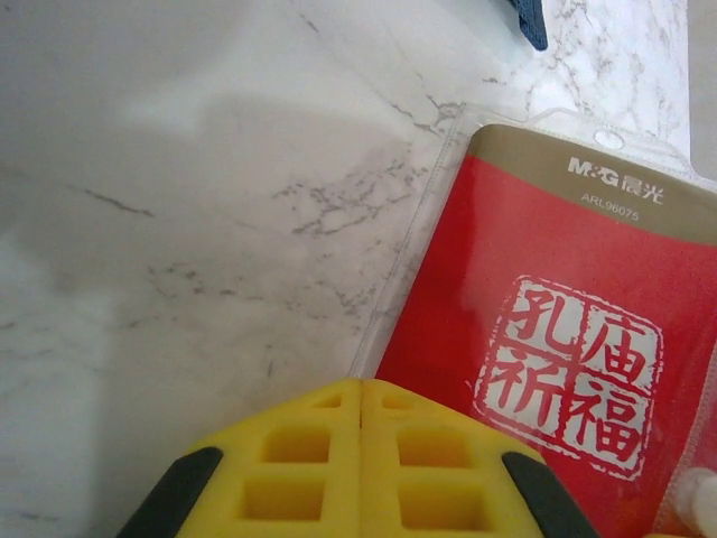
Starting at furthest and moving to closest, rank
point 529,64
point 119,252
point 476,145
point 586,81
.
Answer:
1. point 586,81
2. point 529,64
3. point 476,145
4. point 119,252

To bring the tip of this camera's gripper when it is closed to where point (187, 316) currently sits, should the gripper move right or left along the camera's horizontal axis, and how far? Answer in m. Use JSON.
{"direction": "left", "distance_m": 0.030}

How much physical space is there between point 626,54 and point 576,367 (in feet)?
0.666

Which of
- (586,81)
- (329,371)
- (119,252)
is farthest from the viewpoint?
(586,81)

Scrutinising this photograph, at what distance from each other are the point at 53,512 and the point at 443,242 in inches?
3.71

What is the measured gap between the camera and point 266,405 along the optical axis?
0.085 meters

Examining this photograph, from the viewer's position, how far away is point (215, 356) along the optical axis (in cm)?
7.8

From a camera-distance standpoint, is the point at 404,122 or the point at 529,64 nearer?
the point at 404,122

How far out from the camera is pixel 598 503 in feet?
0.321

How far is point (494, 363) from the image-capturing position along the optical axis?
4.13 inches

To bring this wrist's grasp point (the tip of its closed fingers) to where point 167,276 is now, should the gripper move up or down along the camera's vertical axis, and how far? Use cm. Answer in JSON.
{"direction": "up", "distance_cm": 2.8}

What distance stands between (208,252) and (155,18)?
3.9 centimetres

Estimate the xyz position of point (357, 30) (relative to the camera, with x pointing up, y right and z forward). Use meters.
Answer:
(0.054, 0.000, 0.100)

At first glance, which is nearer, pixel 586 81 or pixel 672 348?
pixel 672 348

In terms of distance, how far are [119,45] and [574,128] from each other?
0.570 ft

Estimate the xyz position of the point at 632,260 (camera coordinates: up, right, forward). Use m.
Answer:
(0.002, 0.074, 0.116)

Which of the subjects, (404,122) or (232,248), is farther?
(404,122)

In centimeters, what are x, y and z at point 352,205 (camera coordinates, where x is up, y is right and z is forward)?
(1.4, -0.1, 9.9)

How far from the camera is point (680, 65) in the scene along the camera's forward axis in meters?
0.306

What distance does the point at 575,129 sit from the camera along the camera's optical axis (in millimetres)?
183

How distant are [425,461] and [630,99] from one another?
240 millimetres

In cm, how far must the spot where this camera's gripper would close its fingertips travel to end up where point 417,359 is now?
1.8

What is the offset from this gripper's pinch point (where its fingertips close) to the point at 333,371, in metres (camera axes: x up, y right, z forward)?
(0.007, -0.006, 0.001)

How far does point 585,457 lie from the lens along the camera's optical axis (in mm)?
100

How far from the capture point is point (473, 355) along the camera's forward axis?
0.344 feet

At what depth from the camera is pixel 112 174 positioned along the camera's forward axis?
0.218 ft
